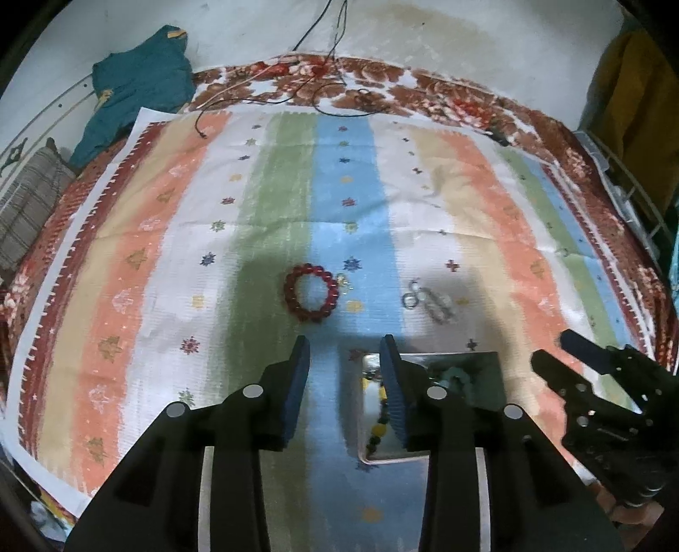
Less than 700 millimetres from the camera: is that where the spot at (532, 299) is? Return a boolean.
true
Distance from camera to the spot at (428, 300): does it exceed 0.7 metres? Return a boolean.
false
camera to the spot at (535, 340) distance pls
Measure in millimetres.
303 millimetres, roughly.
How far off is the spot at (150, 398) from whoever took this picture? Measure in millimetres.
It's roughly 206 millimetres from the lens.
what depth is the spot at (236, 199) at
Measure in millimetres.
Approximately 371 millimetres.
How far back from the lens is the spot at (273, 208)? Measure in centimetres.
Its depth is about 36.8 centimetres.
